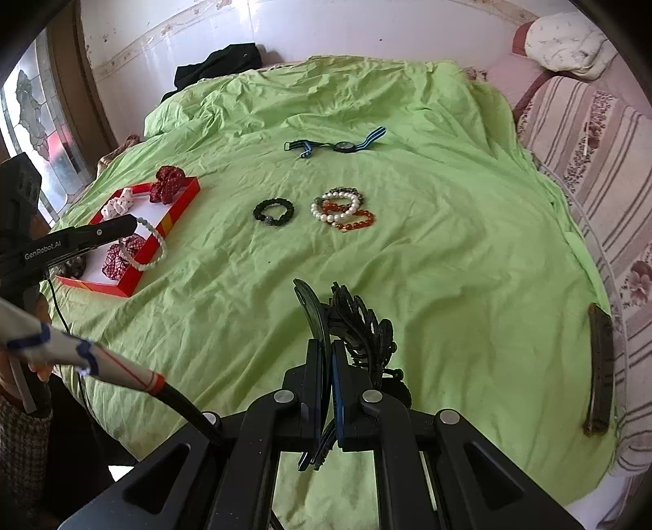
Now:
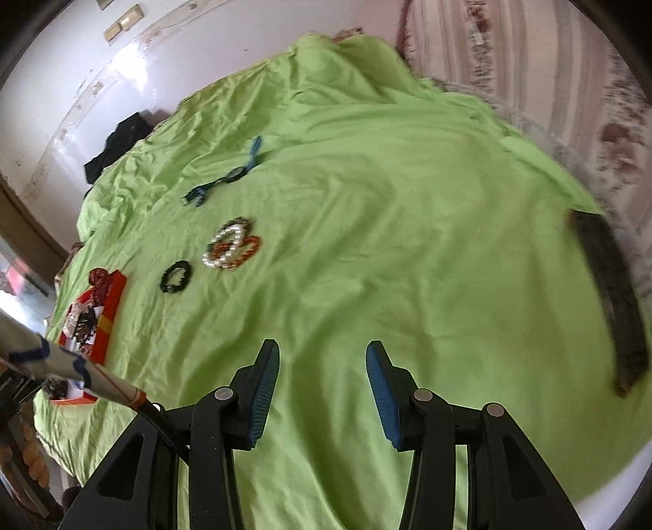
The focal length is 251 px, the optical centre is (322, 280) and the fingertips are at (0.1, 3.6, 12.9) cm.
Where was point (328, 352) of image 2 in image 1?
[429, 327]
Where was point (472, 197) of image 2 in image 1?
[537, 265]
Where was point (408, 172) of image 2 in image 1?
[499, 224]
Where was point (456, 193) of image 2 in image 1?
[527, 256]
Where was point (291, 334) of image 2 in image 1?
[397, 305]
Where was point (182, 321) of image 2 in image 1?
[280, 254]
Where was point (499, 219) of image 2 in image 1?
[549, 288]
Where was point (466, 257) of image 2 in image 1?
[523, 302]
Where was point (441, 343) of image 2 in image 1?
[499, 351]
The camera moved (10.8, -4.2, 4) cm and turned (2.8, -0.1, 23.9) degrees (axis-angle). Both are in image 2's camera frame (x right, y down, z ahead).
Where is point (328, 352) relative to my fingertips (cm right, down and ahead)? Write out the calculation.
In image 1: (429, 327)
Lens distortion: too large to triangulate
Depth ≈ 17.8 cm
Right of the camera = (x − centre x) × depth ÷ focal length = (328 − 322) × 17.8 ÷ 251 = 0.4 cm
Down from the camera = (y − centre y) × depth ÷ focal length = (352 − 280) × 17.8 ÷ 251 = 5.1 cm
Offset = (right, down, depth) − fingertips = (0.4, 5.1, 17.8) − (0.1, 3.6, 12.9) = (0.3, 1.5, 4.9) cm
Would the fingertips close on that exact spot? no
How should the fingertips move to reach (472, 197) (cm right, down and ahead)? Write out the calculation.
In image 1: (537, 265)
Lens distortion: too large to triangulate
Depth ≈ 20.8 cm
Right of the camera ≈ 15.1 cm
Down from the camera ≈ -8.4 cm
Offset = (right, down, depth) − fingertips = (15.1, -8.4, 20.8) − (0.1, 3.6, 12.9) = (15.0, -12.0, 7.9) cm
Would the fingertips close on that exact spot? no
